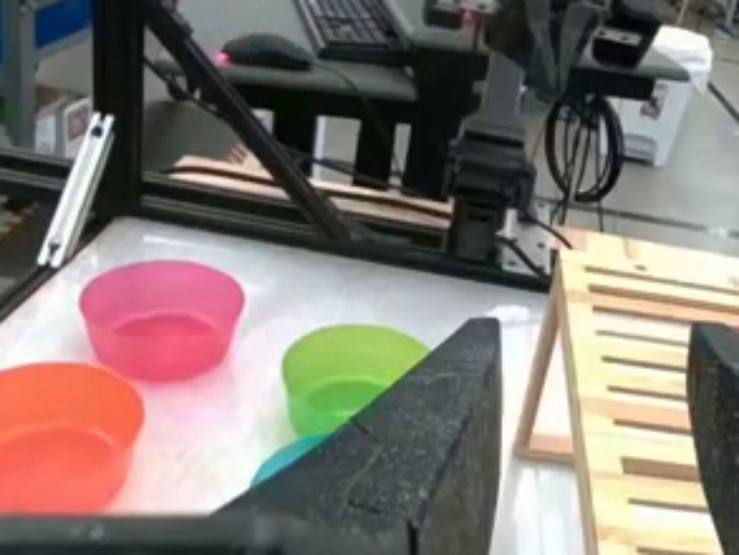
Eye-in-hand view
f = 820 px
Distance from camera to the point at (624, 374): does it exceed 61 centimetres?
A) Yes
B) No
B
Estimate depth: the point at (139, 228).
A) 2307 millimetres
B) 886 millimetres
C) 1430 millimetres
B
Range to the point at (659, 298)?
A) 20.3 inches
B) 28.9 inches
A
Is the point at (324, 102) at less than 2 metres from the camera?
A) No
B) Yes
B
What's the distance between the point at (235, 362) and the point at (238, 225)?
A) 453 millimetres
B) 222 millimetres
B
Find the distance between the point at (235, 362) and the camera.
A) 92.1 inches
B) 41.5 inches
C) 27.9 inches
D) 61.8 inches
C
